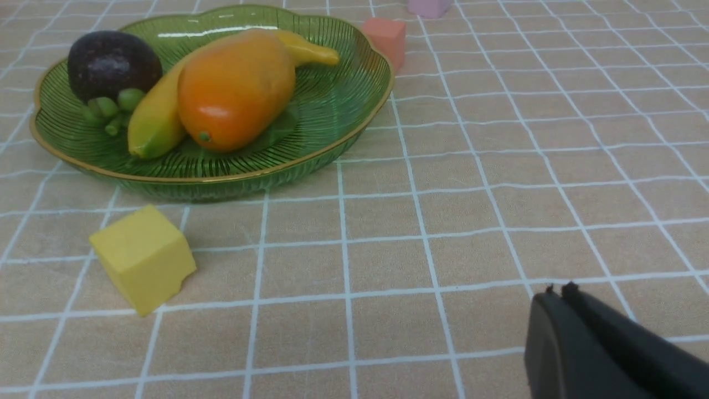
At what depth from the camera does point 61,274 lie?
0.278 m

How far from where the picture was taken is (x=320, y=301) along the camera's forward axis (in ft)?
0.864

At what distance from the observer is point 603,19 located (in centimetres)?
53.2

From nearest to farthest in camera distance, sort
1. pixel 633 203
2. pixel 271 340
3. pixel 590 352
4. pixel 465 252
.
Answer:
pixel 590 352 → pixel 271 340 → pixel 465 252 → pixel 633 203

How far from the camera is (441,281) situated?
0.273m

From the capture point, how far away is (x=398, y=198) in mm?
324

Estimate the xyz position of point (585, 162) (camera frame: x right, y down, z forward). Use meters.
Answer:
(0.153, -0.032, 0.350)

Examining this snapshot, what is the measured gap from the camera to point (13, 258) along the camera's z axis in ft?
0.939

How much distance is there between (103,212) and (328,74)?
203 mm

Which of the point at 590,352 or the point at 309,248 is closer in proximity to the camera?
the point at 590,352

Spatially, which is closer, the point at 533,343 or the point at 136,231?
the point at 533,343

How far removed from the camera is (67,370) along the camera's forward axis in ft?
0.771

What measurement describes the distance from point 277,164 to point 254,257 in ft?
0.285

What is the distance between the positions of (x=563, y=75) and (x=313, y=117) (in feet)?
0.743

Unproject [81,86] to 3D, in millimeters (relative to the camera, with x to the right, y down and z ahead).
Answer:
(-189, -81, 336)

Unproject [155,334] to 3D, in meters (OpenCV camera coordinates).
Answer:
(-0.104, 0.062, 0.249)

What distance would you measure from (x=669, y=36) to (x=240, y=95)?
0.435 metres

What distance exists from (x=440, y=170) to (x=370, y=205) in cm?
6.0

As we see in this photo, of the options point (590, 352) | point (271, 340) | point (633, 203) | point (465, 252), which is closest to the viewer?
point (590, 352)

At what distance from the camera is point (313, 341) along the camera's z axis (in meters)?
0.246

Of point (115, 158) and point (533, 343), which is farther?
point (115, 158)

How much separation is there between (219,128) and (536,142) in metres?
0.223

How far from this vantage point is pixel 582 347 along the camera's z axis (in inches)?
3.43
